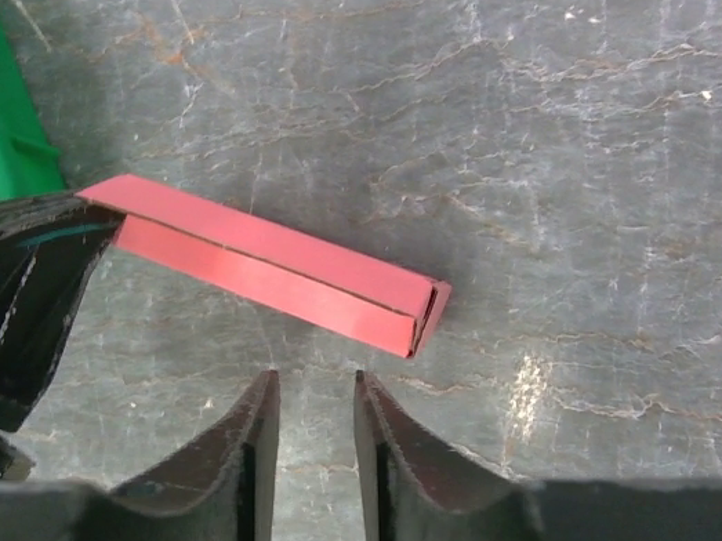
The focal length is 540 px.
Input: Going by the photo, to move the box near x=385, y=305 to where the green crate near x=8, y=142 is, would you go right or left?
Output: left
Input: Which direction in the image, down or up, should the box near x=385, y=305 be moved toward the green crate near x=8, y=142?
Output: up
